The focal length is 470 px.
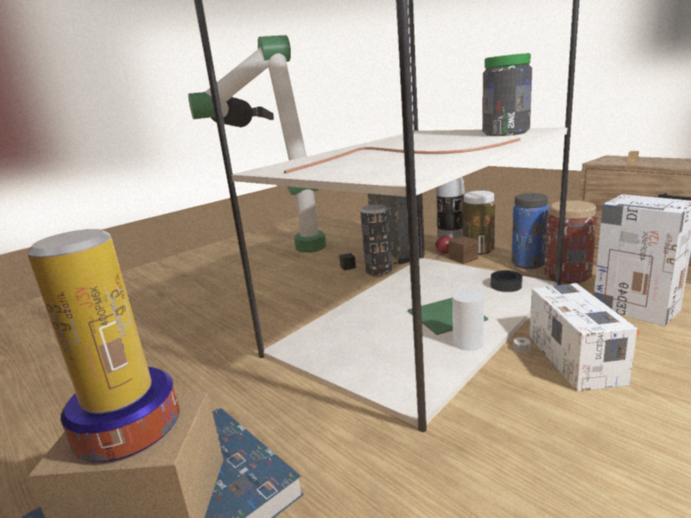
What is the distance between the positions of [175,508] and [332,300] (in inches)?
19.77

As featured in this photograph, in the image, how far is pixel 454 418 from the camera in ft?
1.70

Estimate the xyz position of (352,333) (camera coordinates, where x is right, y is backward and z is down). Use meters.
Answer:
(0.011, -0.700, 0.111)

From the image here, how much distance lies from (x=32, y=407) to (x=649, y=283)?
2.779 feet

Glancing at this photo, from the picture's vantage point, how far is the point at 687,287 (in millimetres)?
757

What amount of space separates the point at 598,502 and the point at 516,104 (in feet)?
1.64

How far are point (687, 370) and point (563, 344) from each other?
149mm

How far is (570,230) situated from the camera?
0.77 metres

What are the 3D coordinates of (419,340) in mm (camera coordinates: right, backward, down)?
(73, -464, 81)

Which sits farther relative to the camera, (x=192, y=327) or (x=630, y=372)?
(x=192, y=327)

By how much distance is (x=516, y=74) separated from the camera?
0.65 metres

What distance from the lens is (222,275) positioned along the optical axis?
100.9 centimetres

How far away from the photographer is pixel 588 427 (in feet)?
1.59

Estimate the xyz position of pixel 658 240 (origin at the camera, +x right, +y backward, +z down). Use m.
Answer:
(0.417, -0.626, -0.025)

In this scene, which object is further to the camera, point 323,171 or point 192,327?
point 192,327

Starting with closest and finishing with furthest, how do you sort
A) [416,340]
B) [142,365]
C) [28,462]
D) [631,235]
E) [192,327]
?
1. [142,365]
2. [416,340]
3. [28,462]
4. [631,235]
5. [192,327]

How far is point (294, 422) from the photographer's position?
537 millimetres

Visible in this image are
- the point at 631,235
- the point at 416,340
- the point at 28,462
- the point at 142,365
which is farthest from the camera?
the point at 631,235

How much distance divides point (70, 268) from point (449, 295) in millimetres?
598

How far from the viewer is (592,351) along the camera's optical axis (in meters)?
0.52

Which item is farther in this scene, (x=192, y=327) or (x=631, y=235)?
(x=192, y=327)

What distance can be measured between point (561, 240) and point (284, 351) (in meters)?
0.48

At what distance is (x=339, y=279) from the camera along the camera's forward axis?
928mm
